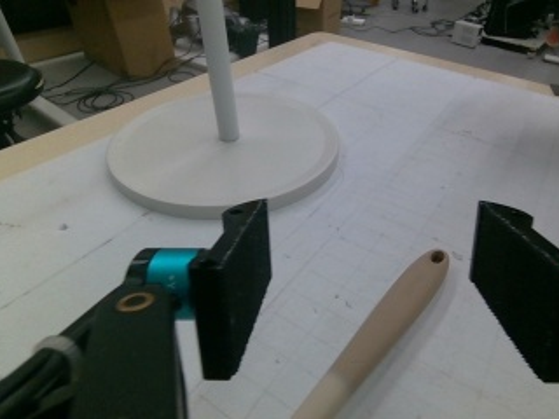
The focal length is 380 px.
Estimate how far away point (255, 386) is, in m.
0.193
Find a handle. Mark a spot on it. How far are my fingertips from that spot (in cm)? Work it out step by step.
Where the fingertips would meet: pixel (367, 234), depth ≈ 11.4 cm
Handle: pixel (411, 292), depth ≈ 22.9 cm
Ahead = object depth - fingertip depth = 22.9 - 11.4 = 11.5 cm
Right of the fingertips ≈ 3.6 cm
Down from the fingertips ≈ 4.2 cm
Distance = √(ahead² + right² + down²) = √(11.5² + 3.6² + 4.2²) = 12.8 cm
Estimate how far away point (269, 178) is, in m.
0.313
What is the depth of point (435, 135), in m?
0.415
